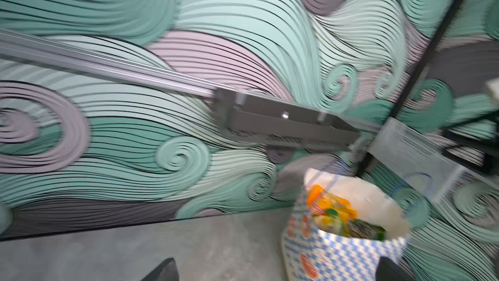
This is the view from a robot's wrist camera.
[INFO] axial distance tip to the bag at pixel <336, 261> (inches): 7.8
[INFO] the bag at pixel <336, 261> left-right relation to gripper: right
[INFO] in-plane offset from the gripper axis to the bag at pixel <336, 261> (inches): 4.7 to the right, 10.6 down
